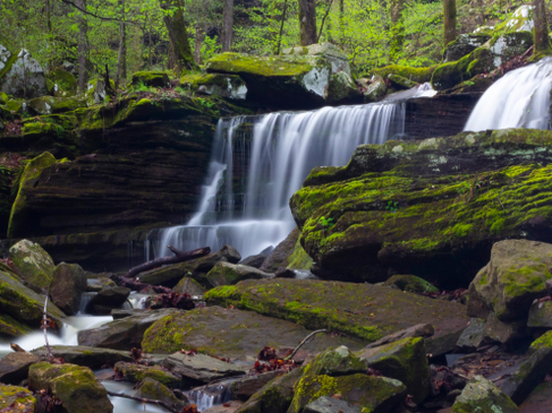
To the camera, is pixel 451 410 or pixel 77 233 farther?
pixel 77 233

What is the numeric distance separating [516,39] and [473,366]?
53.4 ft

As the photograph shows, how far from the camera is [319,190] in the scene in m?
12.4

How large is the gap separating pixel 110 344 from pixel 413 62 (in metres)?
21.1

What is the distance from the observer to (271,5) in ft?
119

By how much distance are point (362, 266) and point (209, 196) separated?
8313 mm

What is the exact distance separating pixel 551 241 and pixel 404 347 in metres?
4.32

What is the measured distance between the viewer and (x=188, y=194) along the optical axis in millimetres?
18365

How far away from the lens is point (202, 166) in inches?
738

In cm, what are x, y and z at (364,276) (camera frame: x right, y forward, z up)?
(143, 1106, -118)

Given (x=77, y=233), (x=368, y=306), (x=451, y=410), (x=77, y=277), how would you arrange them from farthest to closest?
(x=77, y=233), (x=77, y=277), (x=368, y=306), (x=451, y=410)

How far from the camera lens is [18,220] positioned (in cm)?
1641

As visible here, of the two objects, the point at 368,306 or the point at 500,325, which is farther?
the point at 368,306

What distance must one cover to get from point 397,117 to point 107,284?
350 inches

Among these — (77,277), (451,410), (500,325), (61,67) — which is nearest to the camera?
(451,410)

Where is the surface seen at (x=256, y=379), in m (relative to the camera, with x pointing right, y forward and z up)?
(-0.22, 7.22, -1.93)

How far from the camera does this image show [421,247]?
10.4 metres

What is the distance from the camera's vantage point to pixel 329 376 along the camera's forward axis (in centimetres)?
596

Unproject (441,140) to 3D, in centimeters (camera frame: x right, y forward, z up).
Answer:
(292, 1245, 114)

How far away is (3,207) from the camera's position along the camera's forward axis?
1688 cm

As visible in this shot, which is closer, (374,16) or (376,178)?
(376,178)

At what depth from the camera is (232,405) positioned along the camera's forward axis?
22.7ft

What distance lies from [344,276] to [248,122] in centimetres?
906
